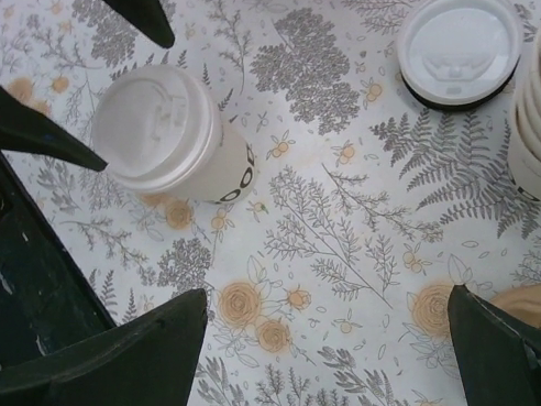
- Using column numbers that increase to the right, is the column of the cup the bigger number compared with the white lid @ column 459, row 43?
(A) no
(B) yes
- (A)
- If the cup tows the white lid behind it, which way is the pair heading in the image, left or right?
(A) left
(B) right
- (A)
